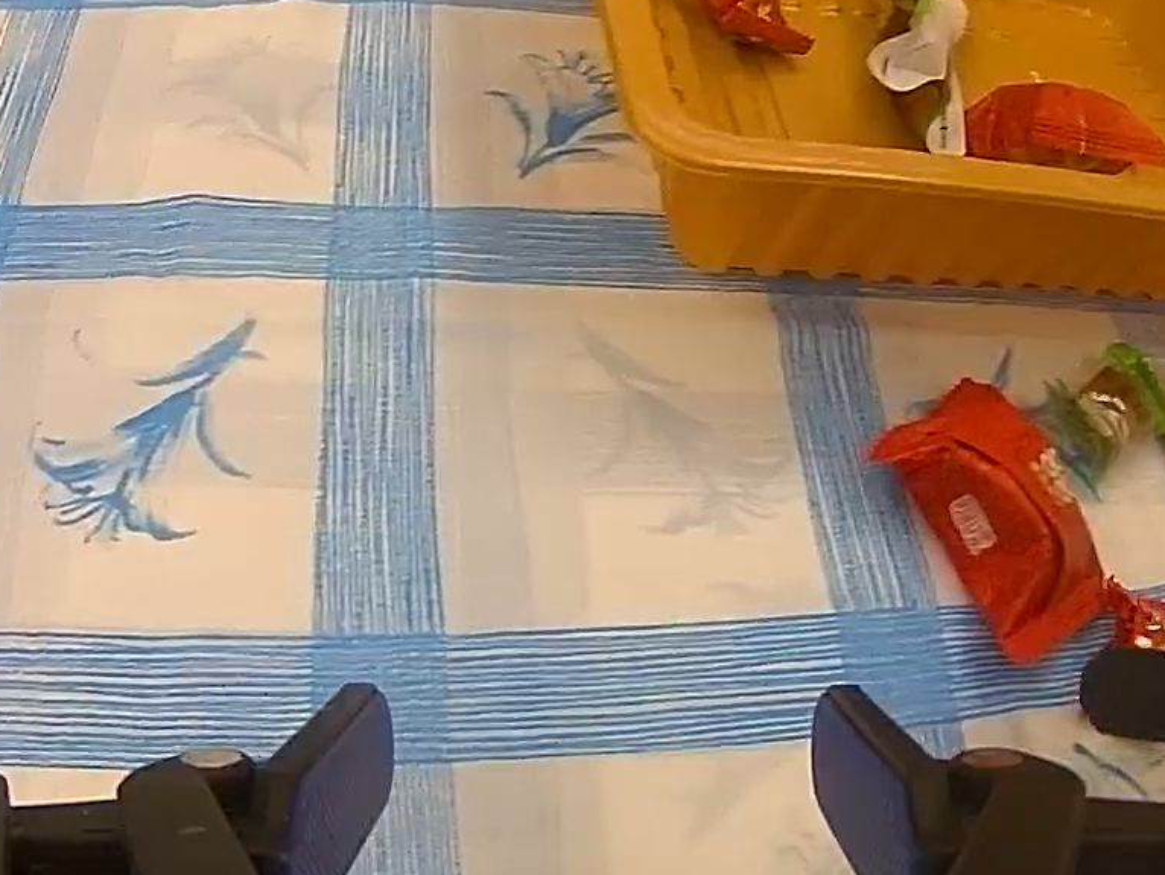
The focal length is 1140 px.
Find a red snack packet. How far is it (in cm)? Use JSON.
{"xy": [986, 480], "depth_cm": 25.0}
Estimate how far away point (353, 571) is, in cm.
23.6
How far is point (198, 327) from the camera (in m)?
0.262
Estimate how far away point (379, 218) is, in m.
0.291
